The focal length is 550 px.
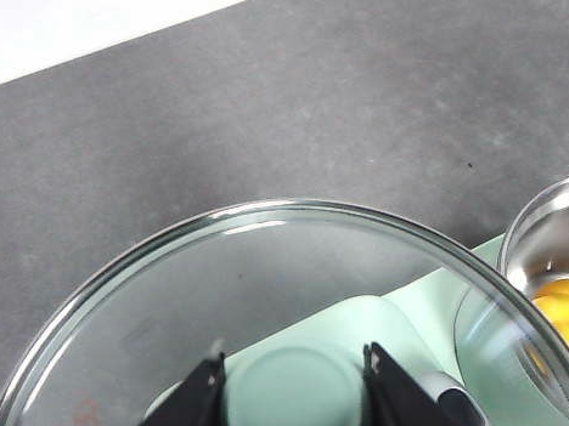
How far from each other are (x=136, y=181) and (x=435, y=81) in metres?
0.294

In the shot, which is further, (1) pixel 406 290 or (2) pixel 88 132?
(2) pixel 88 132

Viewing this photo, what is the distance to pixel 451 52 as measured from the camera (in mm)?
553

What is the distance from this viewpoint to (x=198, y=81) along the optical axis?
536 millimetres

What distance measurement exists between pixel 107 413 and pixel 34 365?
24mm

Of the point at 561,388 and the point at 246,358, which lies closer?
the point at 246,358

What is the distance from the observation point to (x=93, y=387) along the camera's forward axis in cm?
16.0

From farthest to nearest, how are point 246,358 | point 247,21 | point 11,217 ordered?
point 247,21
point 11,217
point 246,358

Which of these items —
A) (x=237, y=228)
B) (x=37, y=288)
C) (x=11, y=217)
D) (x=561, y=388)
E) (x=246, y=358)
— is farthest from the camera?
(x=11, y=217)

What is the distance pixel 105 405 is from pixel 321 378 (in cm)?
8.7

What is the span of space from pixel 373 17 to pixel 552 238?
35.3cm

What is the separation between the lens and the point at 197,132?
50.3cm

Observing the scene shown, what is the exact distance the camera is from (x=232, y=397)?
0.096 meters

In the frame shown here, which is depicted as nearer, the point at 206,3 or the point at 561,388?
the point at 561,388

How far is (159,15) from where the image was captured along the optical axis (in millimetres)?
554

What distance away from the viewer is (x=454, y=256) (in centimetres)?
16.9

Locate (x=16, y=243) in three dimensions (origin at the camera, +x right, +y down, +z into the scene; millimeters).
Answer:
(-212, 24, 443)

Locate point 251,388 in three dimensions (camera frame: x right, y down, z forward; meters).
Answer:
(-0.006, 0.031, 0.097)

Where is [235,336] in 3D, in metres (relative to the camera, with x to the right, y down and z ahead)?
(-0.016, 0.041, 0.182)

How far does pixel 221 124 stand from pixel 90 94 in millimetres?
130

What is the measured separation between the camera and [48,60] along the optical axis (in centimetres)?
53.2

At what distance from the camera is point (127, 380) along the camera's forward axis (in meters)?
0.164

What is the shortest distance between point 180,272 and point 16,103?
0.427 meters
